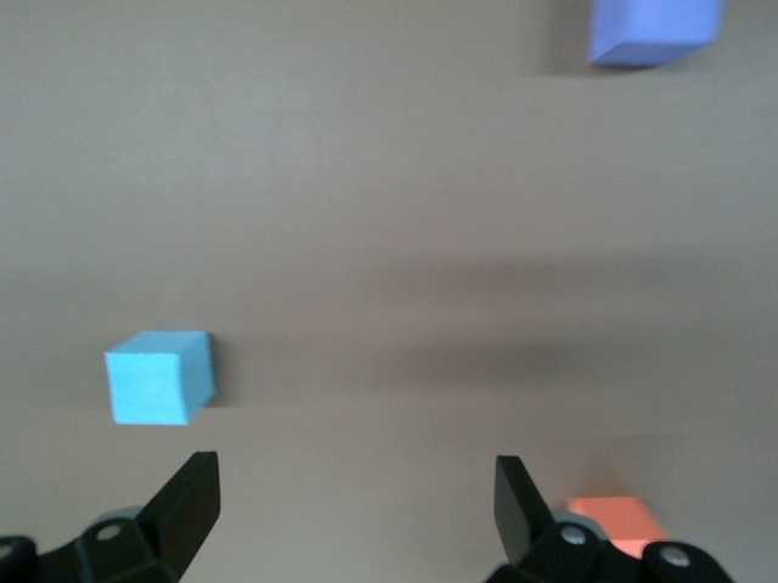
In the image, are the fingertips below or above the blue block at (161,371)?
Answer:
Below.
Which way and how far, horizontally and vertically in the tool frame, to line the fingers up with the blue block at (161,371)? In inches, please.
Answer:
left by 6.6, down by 0.9
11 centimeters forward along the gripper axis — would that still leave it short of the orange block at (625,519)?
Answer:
Yes.
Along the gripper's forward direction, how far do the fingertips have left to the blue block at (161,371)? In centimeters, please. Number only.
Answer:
20.0
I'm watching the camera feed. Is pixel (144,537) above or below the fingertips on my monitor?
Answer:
Below.
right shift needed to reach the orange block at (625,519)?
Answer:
Yes.
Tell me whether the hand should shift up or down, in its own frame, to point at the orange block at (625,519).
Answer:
down
